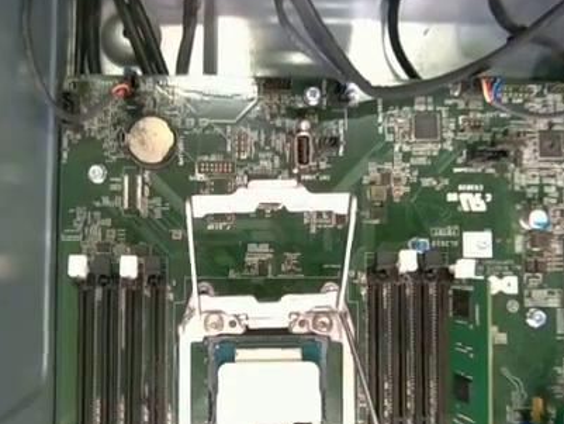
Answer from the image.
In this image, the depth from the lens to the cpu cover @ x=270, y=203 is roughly 9.7 in.
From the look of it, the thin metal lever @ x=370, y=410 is 9.4 in from the camera.
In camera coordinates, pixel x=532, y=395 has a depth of 9.8 in.
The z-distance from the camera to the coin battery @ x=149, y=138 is 9.4 in.
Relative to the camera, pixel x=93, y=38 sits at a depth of 10.2 in.
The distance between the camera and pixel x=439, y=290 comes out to 9.6 in.
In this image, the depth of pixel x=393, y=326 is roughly 9.6 in.
